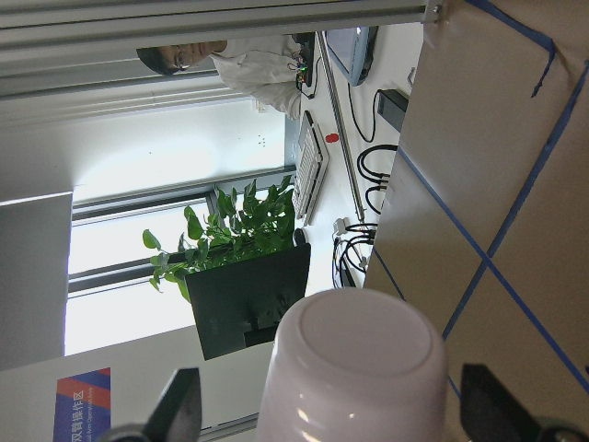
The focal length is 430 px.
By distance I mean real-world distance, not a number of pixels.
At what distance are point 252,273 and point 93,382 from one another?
2.001 meters

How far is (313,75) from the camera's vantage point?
3.984 ft

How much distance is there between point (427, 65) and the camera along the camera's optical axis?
559 millimetres

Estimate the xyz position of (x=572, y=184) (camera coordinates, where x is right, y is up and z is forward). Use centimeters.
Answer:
(25.3, 3.3, 39.0)

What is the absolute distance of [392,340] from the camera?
13.5 centimetres

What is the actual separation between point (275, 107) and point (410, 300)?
116.9cm

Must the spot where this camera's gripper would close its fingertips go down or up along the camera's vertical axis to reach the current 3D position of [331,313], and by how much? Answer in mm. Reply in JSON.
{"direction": "up", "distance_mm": 26}

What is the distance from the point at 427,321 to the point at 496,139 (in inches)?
15.40

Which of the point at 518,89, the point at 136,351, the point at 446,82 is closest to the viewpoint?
the point at 518,89

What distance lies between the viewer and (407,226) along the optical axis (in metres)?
0.701

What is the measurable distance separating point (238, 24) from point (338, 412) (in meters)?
0.416

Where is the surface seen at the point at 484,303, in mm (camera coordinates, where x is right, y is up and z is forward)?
(241, -106, 549)

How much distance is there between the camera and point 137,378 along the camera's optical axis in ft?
8.386

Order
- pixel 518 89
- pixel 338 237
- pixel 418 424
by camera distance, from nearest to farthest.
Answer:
1. pixel 418 424
2. pixel 518 89
3. pixel 338 237

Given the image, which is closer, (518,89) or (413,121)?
(518,89)

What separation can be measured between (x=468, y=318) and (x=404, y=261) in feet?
0.555

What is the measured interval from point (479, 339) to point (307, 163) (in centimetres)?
85.0

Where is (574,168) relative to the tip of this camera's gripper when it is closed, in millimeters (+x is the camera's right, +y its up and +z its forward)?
(240, 105, 226)

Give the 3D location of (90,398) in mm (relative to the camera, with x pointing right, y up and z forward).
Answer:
(-1187, -1022, 2461)

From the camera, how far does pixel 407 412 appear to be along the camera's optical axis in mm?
122

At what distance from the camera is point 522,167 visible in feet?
1.459

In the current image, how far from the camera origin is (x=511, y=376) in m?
0.528

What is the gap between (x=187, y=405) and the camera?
0.128 m

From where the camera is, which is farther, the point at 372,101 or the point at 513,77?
the point at 372,101

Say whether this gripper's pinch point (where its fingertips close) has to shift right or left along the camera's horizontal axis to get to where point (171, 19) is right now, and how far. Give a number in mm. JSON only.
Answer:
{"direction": "left", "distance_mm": 134}

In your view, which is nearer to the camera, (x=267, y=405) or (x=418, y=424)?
(x=418, y=424)

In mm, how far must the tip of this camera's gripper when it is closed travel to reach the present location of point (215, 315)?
1039
